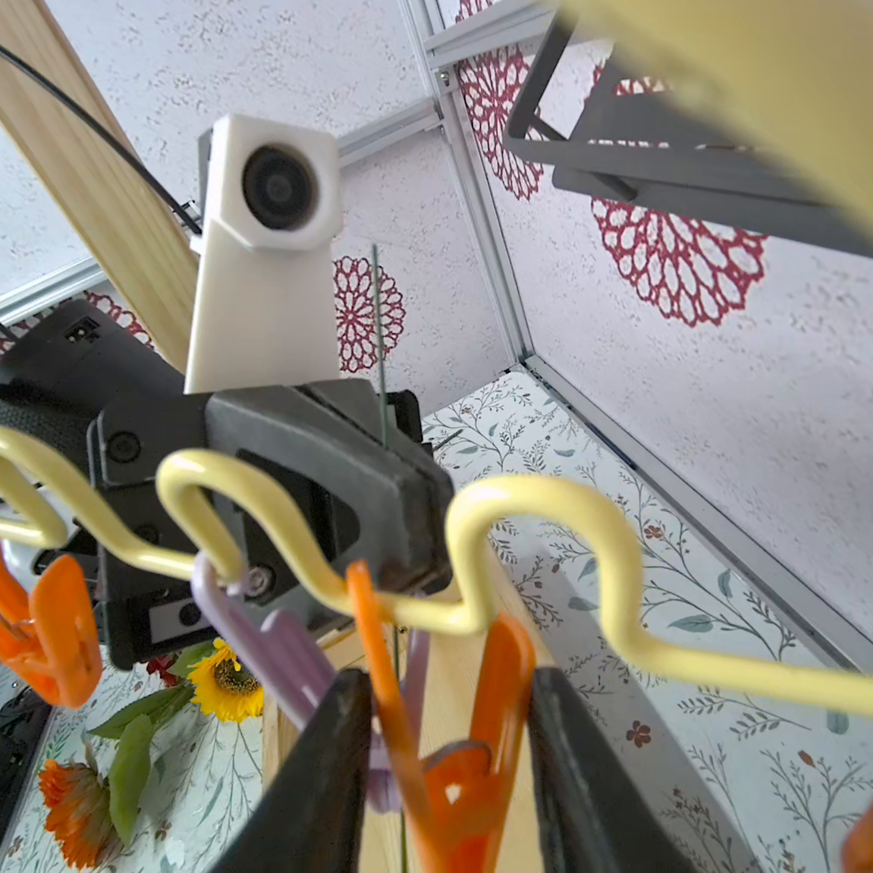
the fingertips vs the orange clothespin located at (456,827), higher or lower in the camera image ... higher
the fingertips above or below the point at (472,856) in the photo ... above
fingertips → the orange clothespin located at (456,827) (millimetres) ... 18
